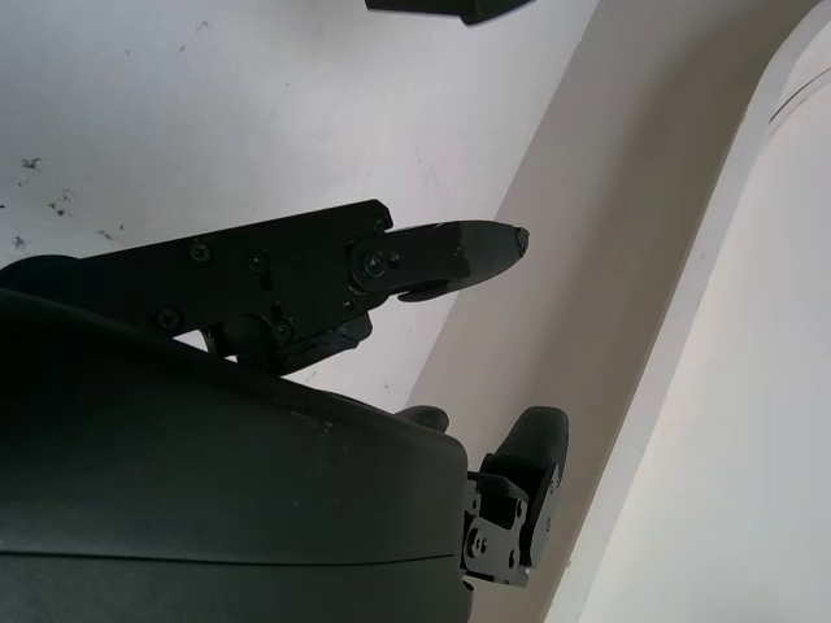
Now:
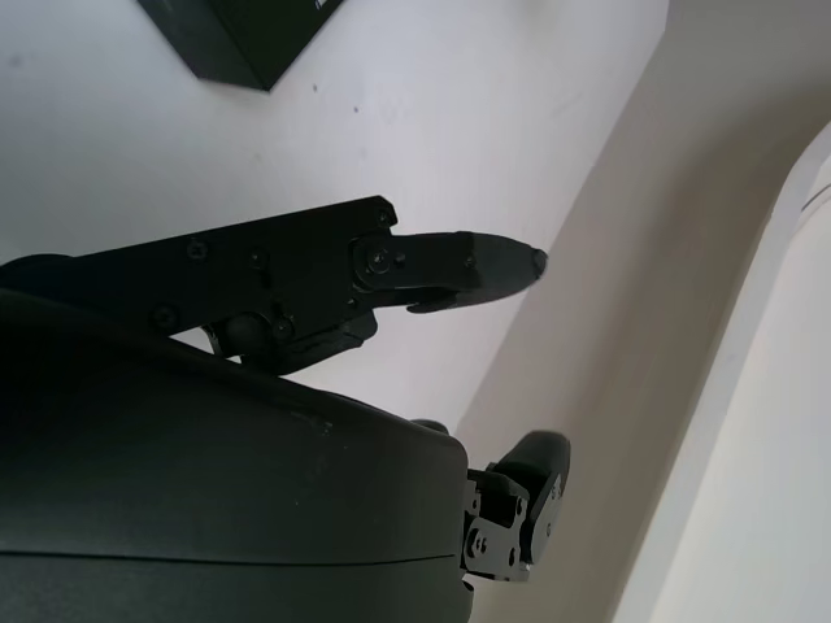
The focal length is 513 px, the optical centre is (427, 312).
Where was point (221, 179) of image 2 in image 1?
[171, 58]
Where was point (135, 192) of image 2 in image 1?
[78, 63]
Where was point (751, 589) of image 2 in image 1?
[714, 479]
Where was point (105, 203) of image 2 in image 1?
[46, 72]
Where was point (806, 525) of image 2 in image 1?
[767, 419]
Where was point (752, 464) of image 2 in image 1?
[719, 365]
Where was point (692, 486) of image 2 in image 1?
[661, 384]
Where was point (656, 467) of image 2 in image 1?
[628, 371]
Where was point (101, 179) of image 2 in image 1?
[38, 44]
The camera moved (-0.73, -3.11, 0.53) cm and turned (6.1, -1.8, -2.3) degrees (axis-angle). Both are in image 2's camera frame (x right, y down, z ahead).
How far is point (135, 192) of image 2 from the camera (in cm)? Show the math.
Match in image 1: (78, 63)
Lens distortion: small
With the camera's turn undone = (78, 63) rotated by (-6.1, 1.8, 2.3) degrees = (124, 119)
Shift in y = 119 - 192 = -73 px
Pixels from centre = 119 - 312 = -193 px
Depth = (focal length × move down - pixels from centre × move ahead) / shift = (513 × (-3.11) - (-193) × 0.53) / (-73) = (-1595.43 - (-102.29)) / (-73) = -1493.14 / (-73) = 20.5 cm
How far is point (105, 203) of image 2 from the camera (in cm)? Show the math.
Match in image 1: (46, 72)
Lens distortion: small
With the camera's turn undone = (46, 72) rotated by (-6.1, 1.8, 2.3) degrees = (94, 126)
Shift in y = 126 - 203 = -77 px
Pixels from centre = 126 - 312 = -186 px
Depth = (focal length × move down - pixels from centre × move ahead) / shift = (513 × (-3.11) - (-186) × 0.53) / (-77) = (-1595.43 - (-98.58)) / (-77) = -1496.85 / (-77) = 19.4 cm
